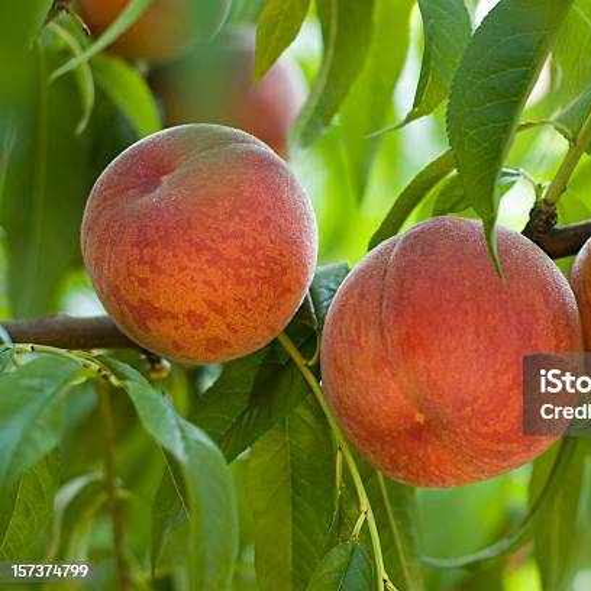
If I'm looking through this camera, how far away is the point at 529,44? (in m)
0.559 metres

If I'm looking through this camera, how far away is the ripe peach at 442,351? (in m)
0.554 metres

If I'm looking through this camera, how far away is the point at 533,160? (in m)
0.834 metres

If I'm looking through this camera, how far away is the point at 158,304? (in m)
0.584 metres

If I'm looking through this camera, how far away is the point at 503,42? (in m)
0.557 metres

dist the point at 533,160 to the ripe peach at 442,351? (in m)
0.293 metres

